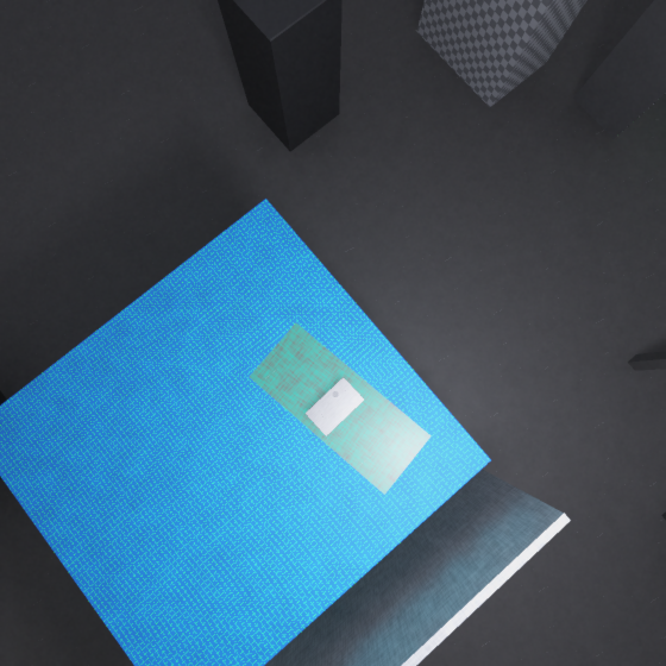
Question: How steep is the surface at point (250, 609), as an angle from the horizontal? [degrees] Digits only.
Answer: 0

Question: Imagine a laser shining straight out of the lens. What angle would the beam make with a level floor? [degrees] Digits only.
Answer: 82

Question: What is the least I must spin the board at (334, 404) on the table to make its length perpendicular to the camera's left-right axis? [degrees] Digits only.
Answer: 46

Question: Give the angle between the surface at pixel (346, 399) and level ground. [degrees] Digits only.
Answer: 1

